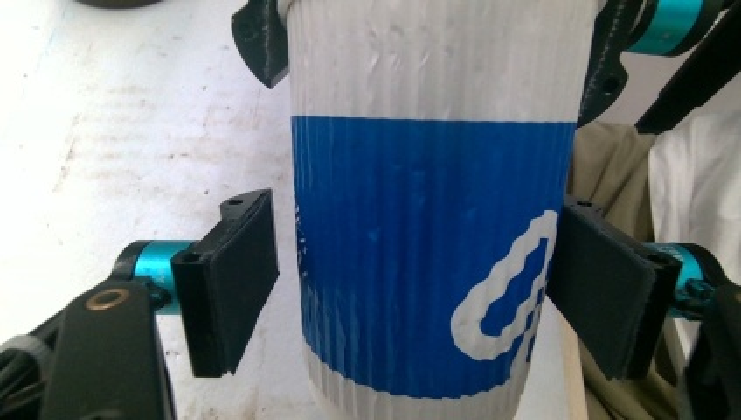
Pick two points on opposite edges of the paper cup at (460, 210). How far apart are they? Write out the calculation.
Actual size ≈ 4.9 cm
Edges: (297, 210), (558, 210)
Apparent size = 558 - 297 = 261 px
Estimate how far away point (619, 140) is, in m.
0.319
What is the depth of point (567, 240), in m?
0.083
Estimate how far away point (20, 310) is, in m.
0.179
